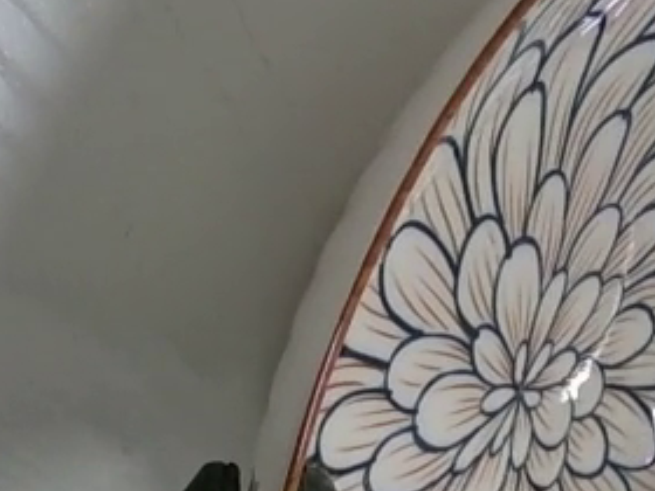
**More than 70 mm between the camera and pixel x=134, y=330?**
yes

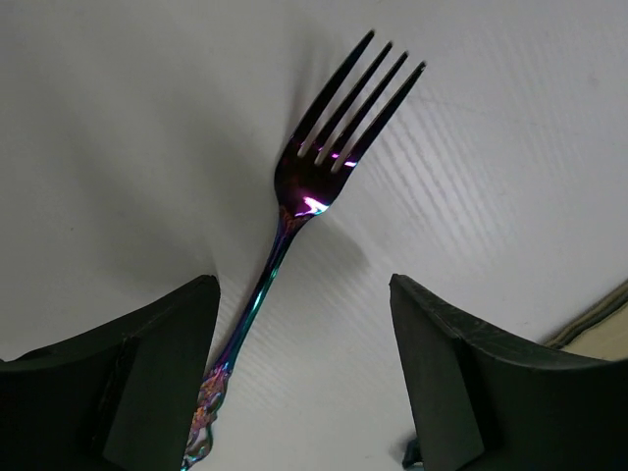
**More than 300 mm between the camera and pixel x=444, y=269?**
no

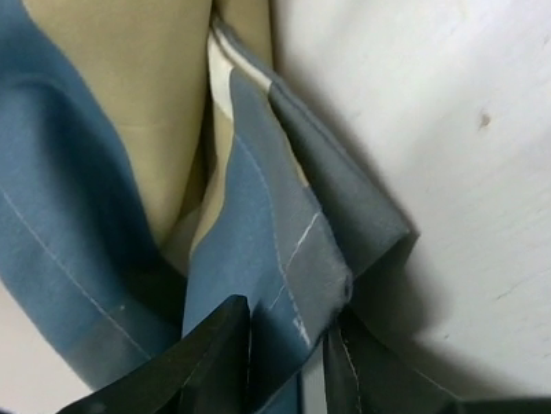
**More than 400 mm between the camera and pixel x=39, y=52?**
no

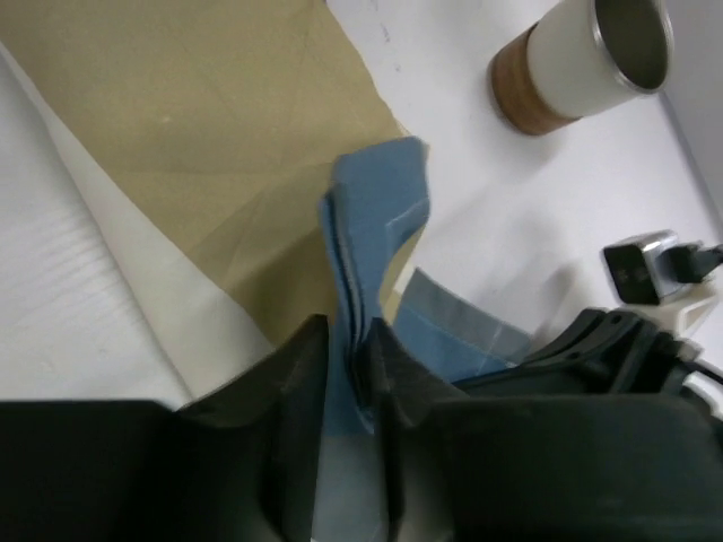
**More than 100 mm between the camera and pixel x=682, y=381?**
yes

